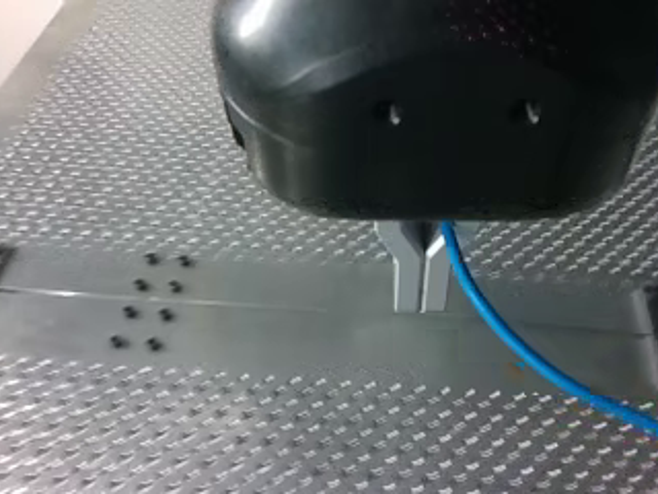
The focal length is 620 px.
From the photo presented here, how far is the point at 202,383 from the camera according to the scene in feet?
1.64

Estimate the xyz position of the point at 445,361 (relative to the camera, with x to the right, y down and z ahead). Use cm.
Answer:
(9.6, 9.4, 50.6)

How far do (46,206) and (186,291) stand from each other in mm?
183

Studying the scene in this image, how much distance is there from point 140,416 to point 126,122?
1.217 ft

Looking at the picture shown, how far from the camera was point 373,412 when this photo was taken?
0.48 m

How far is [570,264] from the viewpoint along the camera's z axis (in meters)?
0.57

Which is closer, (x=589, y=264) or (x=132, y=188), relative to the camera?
(x=589, y=264)

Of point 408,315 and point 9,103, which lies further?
point 9,103

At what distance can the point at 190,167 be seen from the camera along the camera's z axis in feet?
2.21

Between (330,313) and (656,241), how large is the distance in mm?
329

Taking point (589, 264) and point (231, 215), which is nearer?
point (589, 264)

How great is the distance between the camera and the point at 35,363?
514 millimetres

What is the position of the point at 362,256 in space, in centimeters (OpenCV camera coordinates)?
(3.2, 0.9, 58.5)

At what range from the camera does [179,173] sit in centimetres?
66.6

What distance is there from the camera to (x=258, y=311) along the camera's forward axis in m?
0.54

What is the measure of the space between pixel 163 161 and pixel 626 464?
52.2cm

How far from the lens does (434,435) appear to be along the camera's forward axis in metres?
0.46
